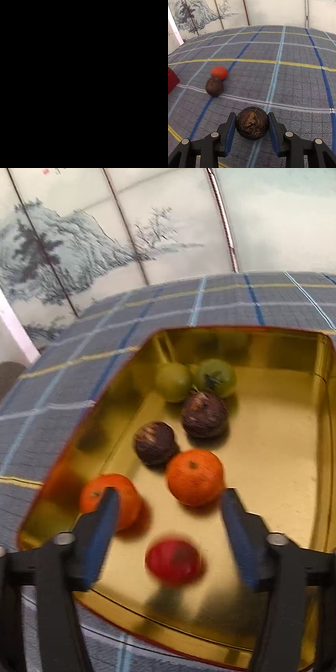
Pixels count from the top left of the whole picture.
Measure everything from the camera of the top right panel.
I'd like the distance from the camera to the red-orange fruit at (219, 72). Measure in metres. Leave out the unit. 0.193
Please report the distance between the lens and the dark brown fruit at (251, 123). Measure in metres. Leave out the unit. 0.096
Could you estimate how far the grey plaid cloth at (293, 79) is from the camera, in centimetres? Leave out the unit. 17.6
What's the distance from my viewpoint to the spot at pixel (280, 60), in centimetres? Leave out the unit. 22.3
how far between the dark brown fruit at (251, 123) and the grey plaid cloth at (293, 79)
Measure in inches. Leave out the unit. 4.7
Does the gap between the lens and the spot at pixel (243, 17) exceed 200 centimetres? No.
